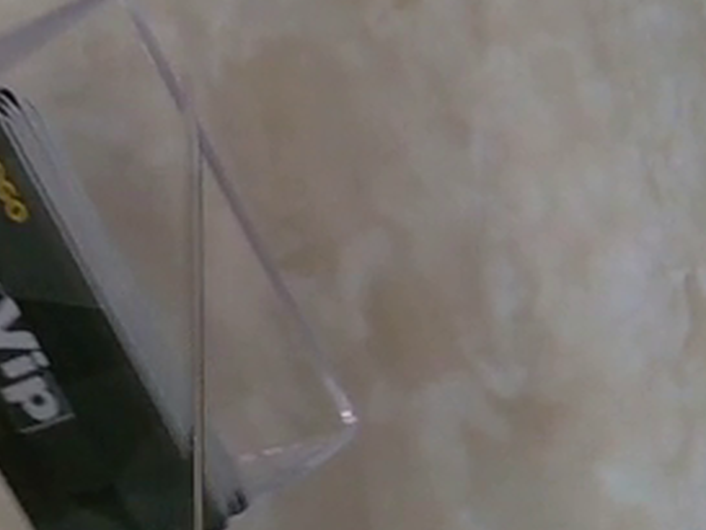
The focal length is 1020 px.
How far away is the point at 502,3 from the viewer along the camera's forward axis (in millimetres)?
358

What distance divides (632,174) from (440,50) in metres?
0.096

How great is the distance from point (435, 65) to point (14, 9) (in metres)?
0.142

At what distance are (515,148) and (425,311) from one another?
0.072 metres

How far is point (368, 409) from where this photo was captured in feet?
0.966

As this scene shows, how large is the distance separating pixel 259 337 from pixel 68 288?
0.103 metres

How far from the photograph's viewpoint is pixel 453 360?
31.7 cm

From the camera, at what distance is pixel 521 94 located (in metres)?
0.356

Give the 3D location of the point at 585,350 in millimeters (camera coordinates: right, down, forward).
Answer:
(76, 28, 356)

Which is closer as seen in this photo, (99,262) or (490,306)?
(99,262)

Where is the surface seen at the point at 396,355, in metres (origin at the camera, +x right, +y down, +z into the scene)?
(0.012, 0.026, 0.304)

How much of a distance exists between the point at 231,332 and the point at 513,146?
13.0cm

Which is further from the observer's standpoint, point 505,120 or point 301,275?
point 505,120

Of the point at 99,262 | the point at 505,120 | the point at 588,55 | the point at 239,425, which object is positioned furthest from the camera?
the point at 588,55

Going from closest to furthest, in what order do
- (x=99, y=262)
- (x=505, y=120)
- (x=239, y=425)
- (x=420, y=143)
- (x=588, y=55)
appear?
(x=99, y=262) → (x=239, y=425) → (x=420, y=143) → (x=505, y=120) → (x=588, y=55)

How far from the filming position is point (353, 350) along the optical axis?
0.294 meters

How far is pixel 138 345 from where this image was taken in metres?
0.177

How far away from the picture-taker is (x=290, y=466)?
0.896 ft

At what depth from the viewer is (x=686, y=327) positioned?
0.392 m

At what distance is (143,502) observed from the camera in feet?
0.619

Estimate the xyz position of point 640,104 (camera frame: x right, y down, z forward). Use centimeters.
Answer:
(10.5, -6.0, 39.6)

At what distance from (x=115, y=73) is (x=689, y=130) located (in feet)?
0.804

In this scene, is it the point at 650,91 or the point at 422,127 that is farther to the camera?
the point at 650,91
